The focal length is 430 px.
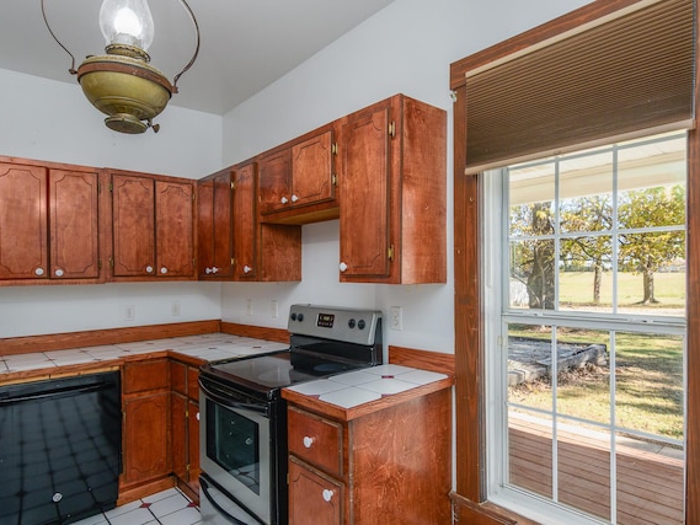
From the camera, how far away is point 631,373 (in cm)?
145

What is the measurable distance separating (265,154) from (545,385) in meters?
1.98

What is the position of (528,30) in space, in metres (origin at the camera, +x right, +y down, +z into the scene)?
(0.69, -0.90, 1.66)

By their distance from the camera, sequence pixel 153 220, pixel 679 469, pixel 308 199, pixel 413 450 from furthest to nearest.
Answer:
pixel 153 220, pixel 308 199, pixel 413 450, pixel 679 469

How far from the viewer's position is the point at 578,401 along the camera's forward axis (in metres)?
1.58

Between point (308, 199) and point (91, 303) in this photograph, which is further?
point (91, 303)

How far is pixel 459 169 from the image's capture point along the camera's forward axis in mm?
1885

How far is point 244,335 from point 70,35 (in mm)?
2234

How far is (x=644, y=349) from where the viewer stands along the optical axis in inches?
56.2

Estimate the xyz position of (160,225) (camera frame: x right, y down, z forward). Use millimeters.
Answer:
(-1368, -267, 3149)

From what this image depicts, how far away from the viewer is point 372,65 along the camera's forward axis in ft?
7.73

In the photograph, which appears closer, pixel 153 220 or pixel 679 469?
pixel 679 469

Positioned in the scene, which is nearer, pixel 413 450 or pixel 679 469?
pixel 679 469

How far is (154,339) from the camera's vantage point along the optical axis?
133 inches

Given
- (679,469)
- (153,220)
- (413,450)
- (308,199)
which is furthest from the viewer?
(153,220)

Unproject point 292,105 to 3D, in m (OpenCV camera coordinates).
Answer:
(-0.40, -1.08, 2.98)

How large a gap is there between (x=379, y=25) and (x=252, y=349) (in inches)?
82.2

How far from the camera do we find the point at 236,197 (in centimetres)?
291

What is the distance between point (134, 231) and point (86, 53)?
1.14 meters

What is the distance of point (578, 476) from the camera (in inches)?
63.0

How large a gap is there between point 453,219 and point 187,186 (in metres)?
2.21

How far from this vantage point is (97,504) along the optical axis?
260cm

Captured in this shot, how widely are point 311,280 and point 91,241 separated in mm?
1463
